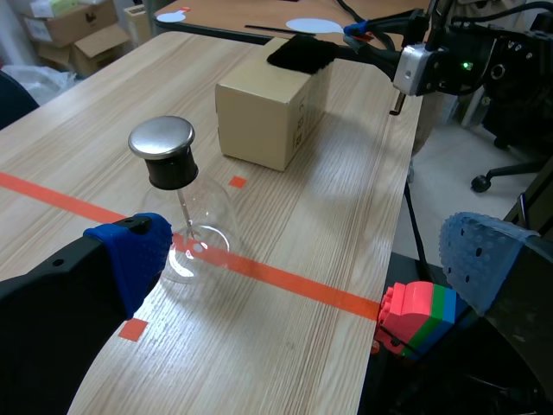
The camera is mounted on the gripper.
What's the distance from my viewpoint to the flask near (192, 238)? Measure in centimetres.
31.3 cm
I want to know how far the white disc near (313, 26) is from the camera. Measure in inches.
32.0 in
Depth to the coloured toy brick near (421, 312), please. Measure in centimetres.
27.4 cm
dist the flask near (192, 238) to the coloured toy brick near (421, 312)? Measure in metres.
0.208 m
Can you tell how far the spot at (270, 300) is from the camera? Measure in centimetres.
33.3 cm
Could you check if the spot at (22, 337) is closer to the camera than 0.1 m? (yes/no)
yes
